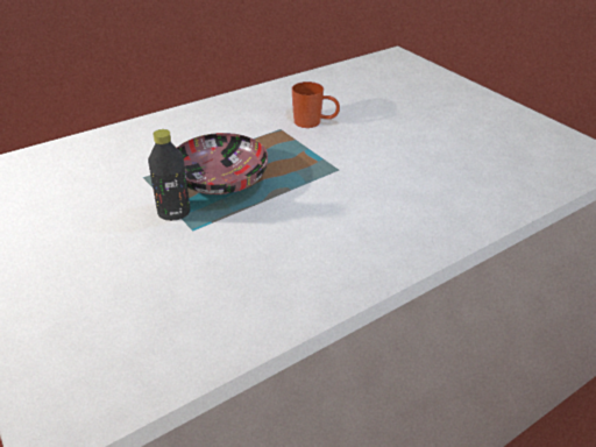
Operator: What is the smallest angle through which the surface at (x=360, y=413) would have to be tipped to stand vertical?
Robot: 0 degrees
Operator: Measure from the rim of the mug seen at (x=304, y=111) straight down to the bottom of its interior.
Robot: 8 centimetres
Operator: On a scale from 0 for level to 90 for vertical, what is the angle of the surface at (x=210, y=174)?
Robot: 1 degree
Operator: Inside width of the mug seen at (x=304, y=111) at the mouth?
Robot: 7 centimetres
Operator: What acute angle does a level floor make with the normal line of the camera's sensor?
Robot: 38 degrees
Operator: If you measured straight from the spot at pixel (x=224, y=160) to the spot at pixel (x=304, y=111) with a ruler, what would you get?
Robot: 23 centimetres
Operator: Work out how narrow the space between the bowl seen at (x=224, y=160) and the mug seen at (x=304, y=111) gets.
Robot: 17 centimetres
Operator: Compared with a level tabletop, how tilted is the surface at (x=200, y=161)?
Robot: 26 degrees
